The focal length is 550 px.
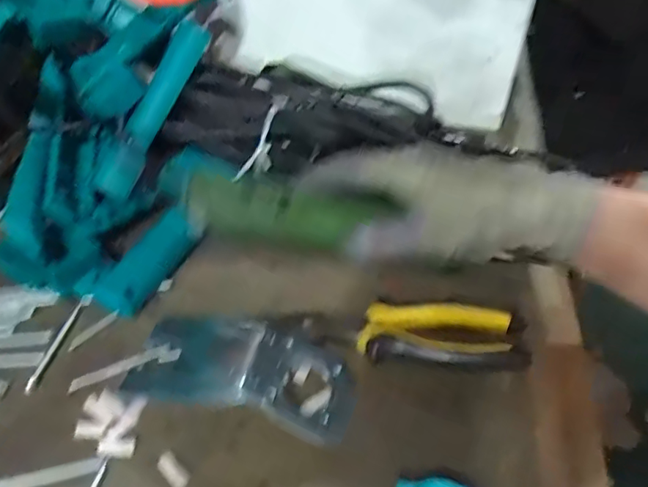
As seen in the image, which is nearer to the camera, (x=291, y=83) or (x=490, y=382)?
(x=490, y=382)

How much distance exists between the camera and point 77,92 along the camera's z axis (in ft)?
1.455

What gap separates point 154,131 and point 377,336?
0.828ft

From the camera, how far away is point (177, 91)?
0.452 meters

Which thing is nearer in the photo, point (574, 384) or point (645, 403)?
point (574, 384)

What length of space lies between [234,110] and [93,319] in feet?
0.668

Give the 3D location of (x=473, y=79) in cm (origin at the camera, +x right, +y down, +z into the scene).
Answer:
(14.3, -15.7, 52.2)

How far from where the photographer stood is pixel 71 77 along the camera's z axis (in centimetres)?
44.6

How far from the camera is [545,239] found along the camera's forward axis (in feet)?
1.059

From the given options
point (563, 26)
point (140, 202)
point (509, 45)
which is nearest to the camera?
point (140, 202)

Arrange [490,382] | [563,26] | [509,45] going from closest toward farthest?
1. [490,382]
2. [509,45]
3. [563,26]

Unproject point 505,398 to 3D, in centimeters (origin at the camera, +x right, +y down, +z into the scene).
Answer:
(10.8, 9.3, 32.6)

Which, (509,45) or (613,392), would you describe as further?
(613,392)

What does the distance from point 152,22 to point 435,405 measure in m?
0.382

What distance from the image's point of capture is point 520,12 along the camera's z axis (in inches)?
17.96

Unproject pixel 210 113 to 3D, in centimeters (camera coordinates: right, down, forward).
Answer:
(-9.6, -11.0, 46.2)

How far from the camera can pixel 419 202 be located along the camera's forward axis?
0.331 metres

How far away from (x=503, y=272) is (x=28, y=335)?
1.075ft

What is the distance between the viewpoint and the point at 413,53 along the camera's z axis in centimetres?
51.6

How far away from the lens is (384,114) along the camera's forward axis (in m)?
0.469

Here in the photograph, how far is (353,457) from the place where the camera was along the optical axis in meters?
0.302

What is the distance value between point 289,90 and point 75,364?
10.89 inches

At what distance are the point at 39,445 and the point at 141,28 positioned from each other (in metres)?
0.337
